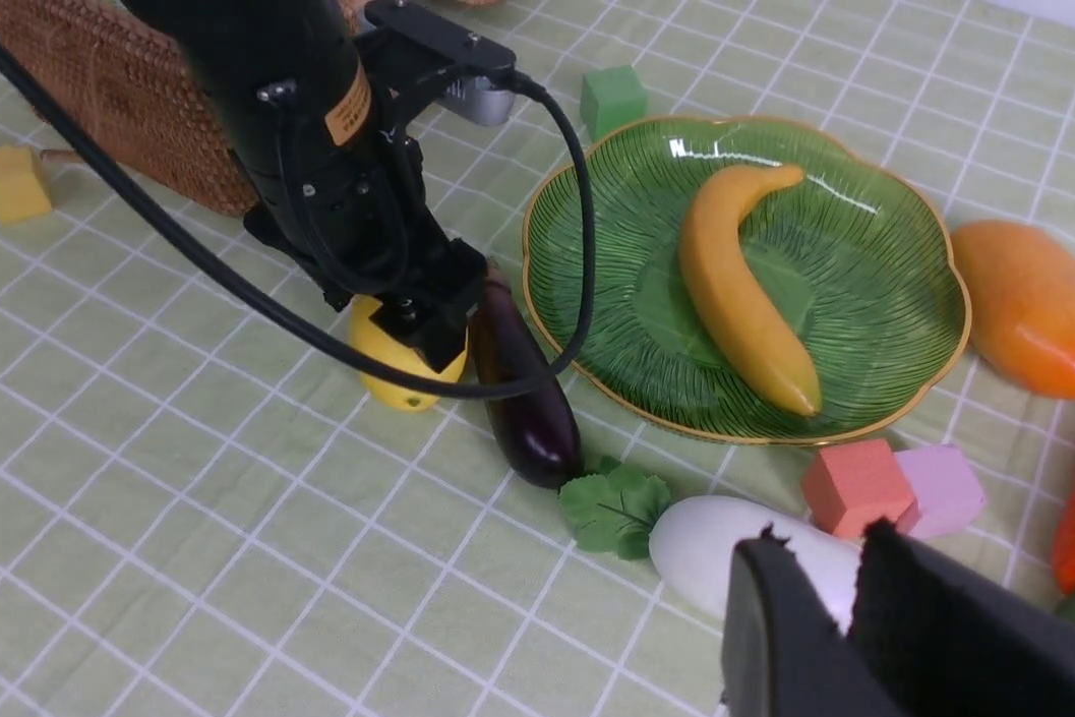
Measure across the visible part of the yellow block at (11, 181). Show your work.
Real size ≈ 4.7 cm
Opposite edges: (2, 146), (21, 219)
Size in the image = √((21 − 2)² + (219 − 146)²) = 75 px
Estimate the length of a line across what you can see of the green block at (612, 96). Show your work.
Real size ≈ 4.3 cm
Opposite edges: (581, 113), (639, 83)
Size in the image = √((639 − 581)² + (113 − 83)²) = 65 px
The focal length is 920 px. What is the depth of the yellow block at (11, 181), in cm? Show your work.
Distance from the camera = focal length × real size / size in the image = 920 × 4.7 / 75 = 57.7 cm
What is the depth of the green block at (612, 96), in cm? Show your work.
Distance from the camera = focal length × real size / size in the image = 920 × 4.3 / 65 = 60.9 cm
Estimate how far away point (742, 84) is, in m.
0.679
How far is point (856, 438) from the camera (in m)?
0.485
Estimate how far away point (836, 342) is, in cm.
54.1
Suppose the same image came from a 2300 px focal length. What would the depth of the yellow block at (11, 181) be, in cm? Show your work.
Distance from the camera = focal length × real size / size in the image = 2300 × 4.7 / 75 = 144.1 cm
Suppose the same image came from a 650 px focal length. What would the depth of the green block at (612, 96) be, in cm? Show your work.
Distance from the camera = focal length × real size / size in the image = 650 × 4.3 / 65 = 43.0 cm
